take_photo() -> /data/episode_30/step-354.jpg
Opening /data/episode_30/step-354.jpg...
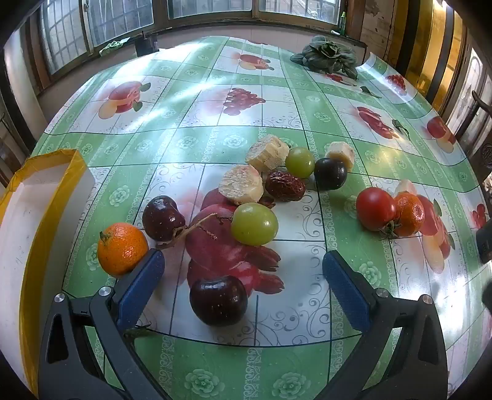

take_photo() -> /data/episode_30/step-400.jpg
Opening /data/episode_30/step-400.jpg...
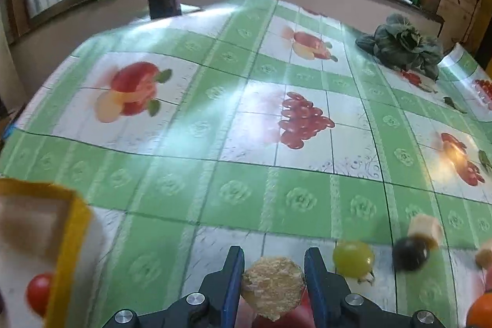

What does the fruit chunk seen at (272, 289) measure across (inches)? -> 1.2 inches
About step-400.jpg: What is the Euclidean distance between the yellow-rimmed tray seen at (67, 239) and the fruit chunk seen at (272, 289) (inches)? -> 4.7 inches
